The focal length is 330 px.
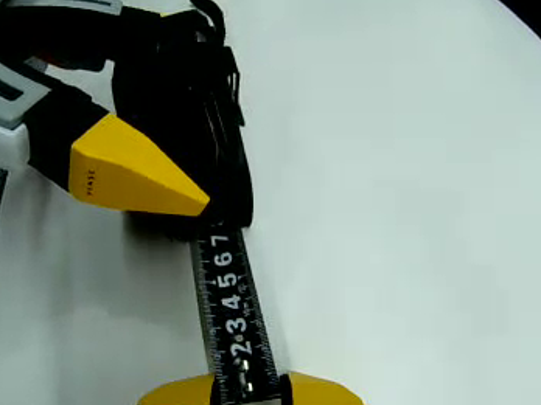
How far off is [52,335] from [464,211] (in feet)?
0.75

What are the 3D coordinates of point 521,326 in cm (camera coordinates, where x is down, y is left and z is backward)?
(6.1, -12.9, -12.3)

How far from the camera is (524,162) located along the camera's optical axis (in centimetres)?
17.0

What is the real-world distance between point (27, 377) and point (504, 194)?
28.7 cm

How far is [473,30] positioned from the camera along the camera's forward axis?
9.78 inches

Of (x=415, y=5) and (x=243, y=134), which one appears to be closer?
(x=243, y=134)

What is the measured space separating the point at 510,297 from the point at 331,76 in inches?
6.87

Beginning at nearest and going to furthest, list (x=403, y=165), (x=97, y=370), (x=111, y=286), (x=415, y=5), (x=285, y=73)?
(x=97, y=370)
(x=111, y=286)
(x=403, y=165)
(x=285, y=73)
(x=415, y=5)

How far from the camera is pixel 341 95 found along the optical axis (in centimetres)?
20.1

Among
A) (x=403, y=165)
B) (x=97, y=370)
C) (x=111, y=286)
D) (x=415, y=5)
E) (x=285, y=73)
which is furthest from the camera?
(x=415, y=5)

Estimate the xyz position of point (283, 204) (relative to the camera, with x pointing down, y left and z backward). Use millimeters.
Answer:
(1, -7, -164)

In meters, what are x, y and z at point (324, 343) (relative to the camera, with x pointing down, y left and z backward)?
(0.060, -0.023, -0.130)

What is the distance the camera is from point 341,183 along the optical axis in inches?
6.63

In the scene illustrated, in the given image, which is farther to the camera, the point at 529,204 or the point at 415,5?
the point at 415,5

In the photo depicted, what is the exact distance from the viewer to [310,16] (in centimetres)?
25.3

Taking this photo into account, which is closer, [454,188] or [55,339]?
[55,339]

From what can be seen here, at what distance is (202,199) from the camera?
111 millimetres

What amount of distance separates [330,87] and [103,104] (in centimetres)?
17.0

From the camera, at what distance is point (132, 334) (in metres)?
0.14

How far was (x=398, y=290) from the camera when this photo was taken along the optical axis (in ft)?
0.46

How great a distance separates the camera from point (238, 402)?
9.9cm

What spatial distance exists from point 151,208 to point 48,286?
0.323 feet

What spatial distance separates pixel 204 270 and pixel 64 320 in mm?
88
